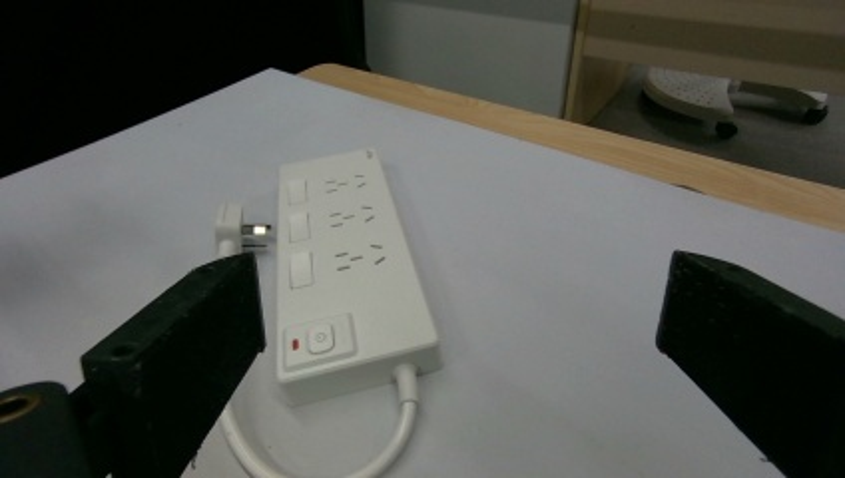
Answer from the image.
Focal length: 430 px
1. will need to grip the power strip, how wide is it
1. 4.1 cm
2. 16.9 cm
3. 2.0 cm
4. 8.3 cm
4
